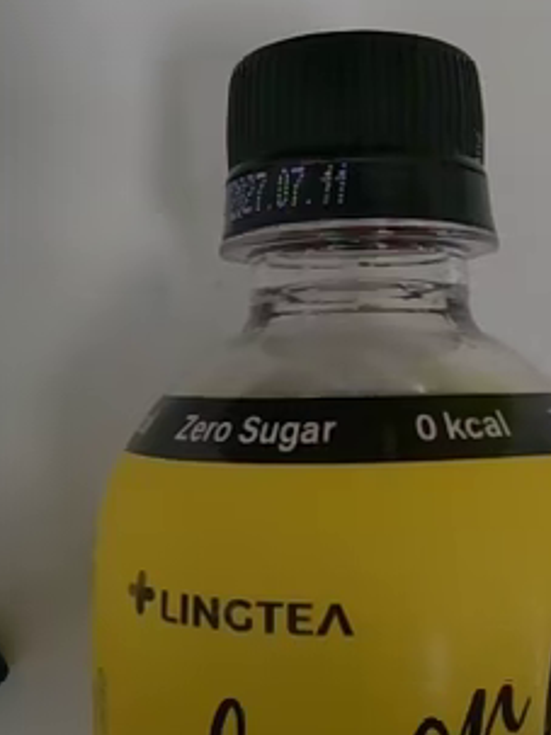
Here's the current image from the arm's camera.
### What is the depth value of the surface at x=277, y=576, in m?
Around 0.085 m.

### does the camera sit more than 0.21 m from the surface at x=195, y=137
No.

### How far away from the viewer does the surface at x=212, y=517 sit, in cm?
Around 8.9 cm.

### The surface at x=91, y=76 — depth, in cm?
Around 14.2 cm.

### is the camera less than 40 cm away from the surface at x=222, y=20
Yes.

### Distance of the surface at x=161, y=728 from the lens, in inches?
Around 3.6 in.

